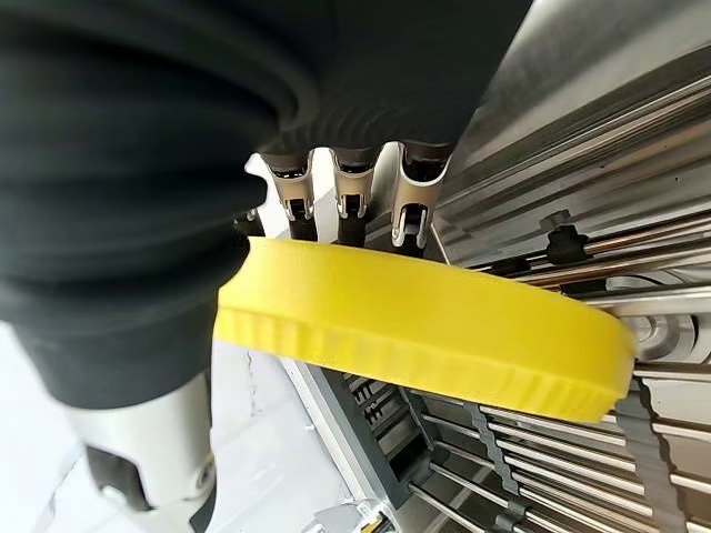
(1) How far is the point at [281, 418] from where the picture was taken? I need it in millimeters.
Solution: Roughly 505mm.
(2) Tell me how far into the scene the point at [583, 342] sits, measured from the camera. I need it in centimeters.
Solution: The point at [583, 342] sits about 13.2cm away.
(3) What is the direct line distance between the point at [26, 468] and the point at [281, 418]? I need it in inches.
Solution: 11.5in or so.
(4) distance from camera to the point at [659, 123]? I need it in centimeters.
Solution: Close to 15.7cm.
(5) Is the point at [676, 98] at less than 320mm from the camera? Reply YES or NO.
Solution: YES
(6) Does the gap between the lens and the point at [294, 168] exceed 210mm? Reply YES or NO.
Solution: NO
